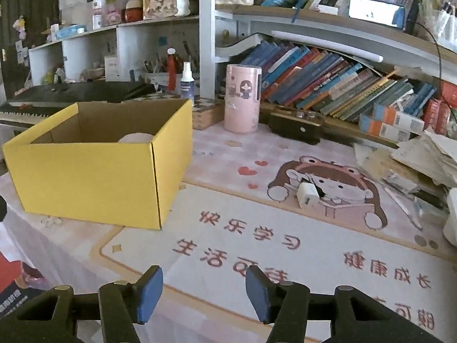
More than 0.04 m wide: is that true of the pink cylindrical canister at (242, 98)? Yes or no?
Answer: Yes
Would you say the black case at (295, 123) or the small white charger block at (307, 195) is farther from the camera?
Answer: The black case
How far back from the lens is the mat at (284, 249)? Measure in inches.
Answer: Around 12.3 in
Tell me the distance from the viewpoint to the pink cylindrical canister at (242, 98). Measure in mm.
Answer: Around 580 mm
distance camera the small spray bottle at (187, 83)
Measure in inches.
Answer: Around 24.2 in
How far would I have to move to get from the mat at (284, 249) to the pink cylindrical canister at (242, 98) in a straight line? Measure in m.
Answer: Around 0.403 m
